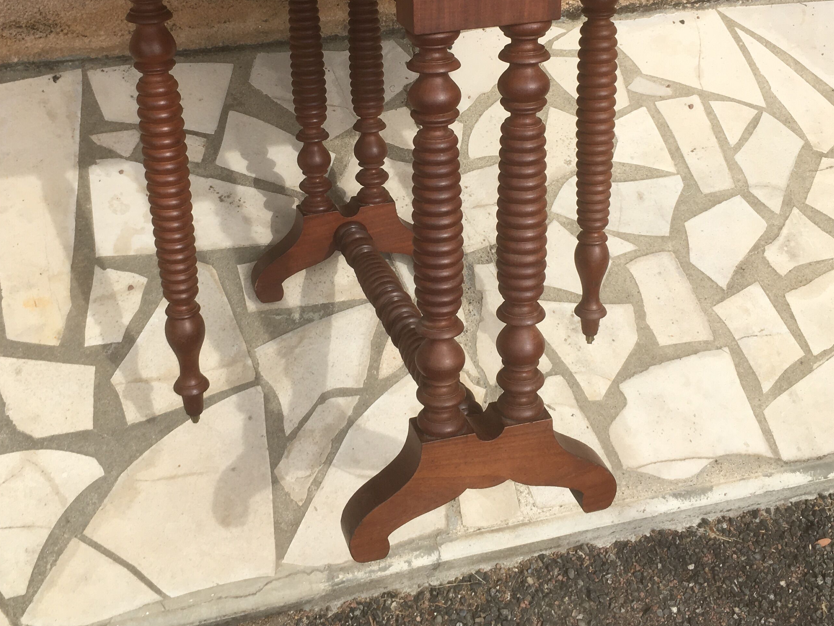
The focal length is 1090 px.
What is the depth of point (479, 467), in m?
1.196
